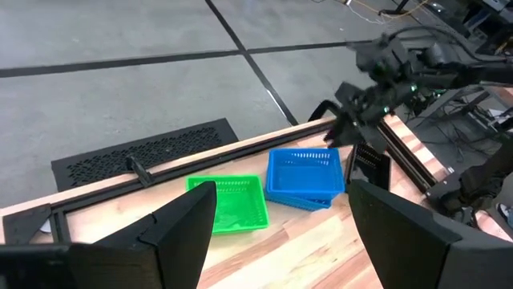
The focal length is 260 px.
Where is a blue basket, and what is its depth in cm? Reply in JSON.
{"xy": [305, 176], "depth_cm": 63.1}
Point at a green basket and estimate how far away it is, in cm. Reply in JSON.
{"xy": [241, 209], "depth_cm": 57.2}
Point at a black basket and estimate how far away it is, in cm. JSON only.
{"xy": [367, 167], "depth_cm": 76.4}
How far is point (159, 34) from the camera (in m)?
2.185
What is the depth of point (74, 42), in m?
1.842
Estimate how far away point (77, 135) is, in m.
1.454
